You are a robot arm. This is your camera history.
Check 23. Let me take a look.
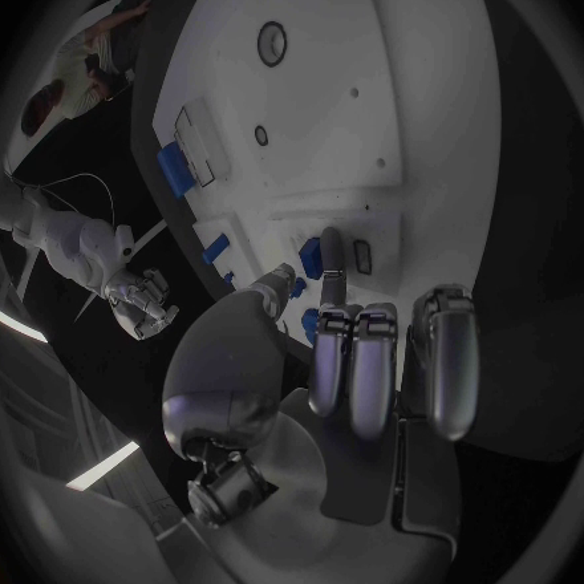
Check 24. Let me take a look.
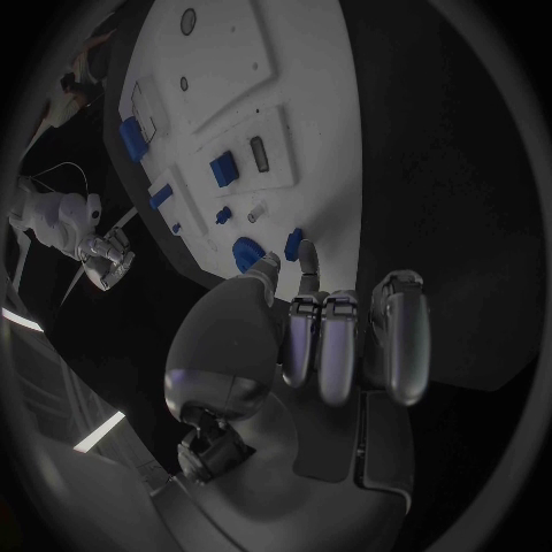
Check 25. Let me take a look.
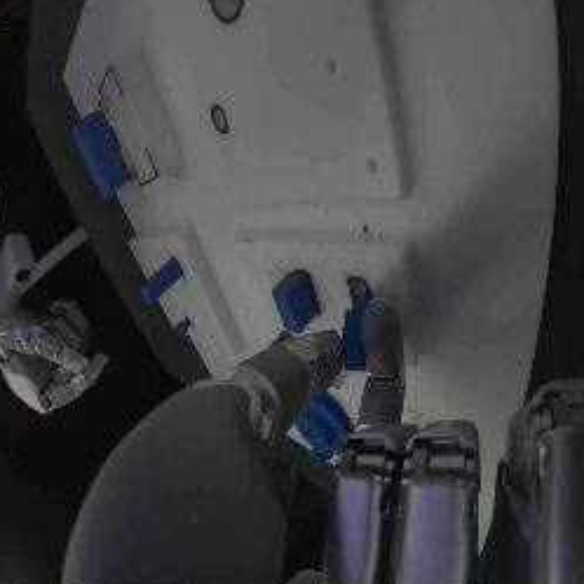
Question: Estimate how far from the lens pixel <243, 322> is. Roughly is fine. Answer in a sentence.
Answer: The camera is 0.28 m from pixel <243, 322>.

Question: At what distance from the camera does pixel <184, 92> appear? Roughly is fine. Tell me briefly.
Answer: Estimated at 0.18 m.

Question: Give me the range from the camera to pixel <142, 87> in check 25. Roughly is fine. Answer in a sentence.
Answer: I'd estimate 0.19 m.

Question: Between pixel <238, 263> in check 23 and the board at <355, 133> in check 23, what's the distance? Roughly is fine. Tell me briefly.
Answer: Best guess: 0.22 m.

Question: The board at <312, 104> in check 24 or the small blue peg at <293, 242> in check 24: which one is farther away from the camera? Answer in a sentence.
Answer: That would be the small blue peg.

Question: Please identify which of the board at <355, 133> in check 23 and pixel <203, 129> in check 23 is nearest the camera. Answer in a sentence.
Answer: The board at <355, 133> in check 23 is nearer the lens.

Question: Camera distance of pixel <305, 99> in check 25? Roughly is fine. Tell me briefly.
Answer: Close to 0.12 m.

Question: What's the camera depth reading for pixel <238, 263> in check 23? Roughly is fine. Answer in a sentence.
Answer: That's 0.26 m.

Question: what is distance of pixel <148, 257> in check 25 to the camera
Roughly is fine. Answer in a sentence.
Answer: I'd say 0.33 m.

